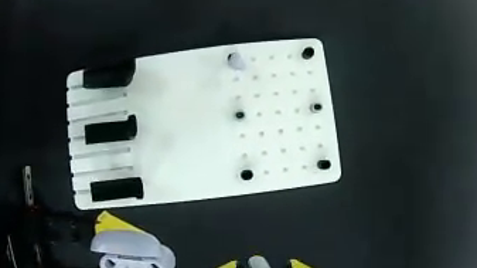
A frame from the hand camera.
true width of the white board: 15.5cm
